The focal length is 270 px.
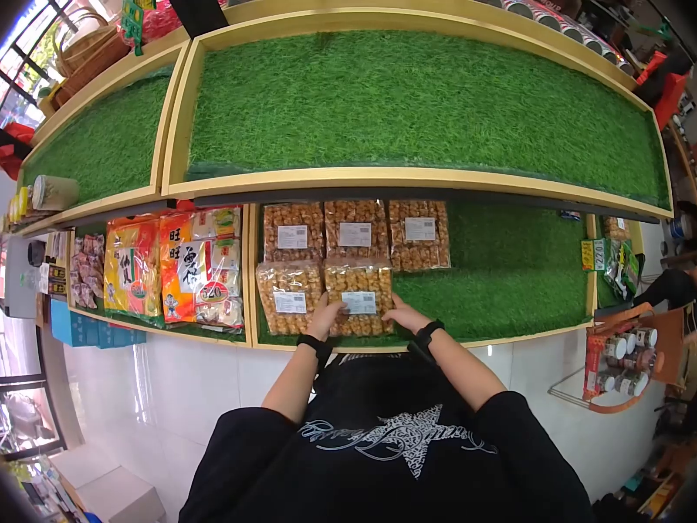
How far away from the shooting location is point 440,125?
35.3 centimetres

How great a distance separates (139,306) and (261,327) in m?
0.50

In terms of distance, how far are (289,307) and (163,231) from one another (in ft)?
1.66

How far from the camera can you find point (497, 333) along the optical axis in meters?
0.69

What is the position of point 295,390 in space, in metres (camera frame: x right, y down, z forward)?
(-0.086, 0.209, 0.392)

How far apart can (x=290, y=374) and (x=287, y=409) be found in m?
0.06

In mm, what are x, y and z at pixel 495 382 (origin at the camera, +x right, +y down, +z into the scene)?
(226, 188, 337)

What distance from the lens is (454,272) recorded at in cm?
73.7

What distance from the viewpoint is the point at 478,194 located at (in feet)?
2.32

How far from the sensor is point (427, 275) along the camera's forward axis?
745 mm

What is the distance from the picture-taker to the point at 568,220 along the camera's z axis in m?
0.69

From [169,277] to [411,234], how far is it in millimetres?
745

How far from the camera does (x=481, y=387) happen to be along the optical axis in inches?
13.32

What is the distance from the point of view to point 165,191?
1.101ft

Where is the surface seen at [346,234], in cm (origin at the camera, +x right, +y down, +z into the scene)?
(-0.6, -6.9, 67.4)

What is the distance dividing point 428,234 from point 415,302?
197 mm

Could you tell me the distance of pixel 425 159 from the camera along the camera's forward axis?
359 millimetres
